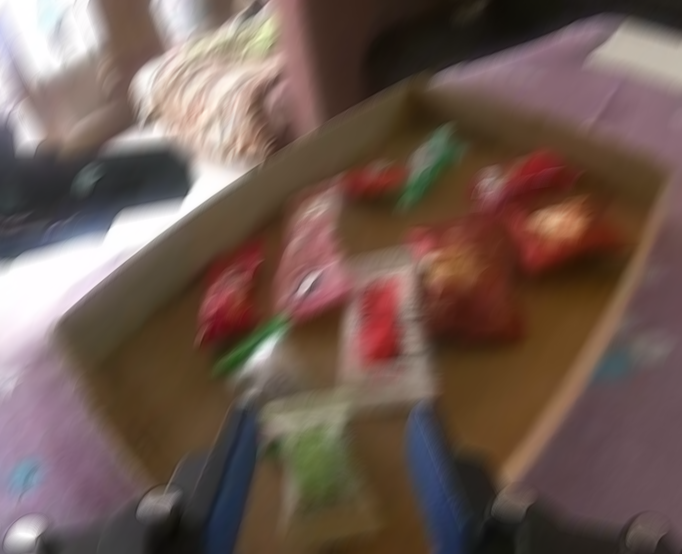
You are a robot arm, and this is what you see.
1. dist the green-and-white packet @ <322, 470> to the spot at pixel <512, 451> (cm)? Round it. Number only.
7
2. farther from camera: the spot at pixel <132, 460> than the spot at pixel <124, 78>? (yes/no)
no
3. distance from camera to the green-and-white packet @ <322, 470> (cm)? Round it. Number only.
15
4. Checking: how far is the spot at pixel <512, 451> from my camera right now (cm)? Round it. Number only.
16
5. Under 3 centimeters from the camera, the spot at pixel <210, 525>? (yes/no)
no
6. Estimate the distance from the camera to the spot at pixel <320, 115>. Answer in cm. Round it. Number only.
139
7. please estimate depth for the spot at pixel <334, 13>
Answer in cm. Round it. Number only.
119
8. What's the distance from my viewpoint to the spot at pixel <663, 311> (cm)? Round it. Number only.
20
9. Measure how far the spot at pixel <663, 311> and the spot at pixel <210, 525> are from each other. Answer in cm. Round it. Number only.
23
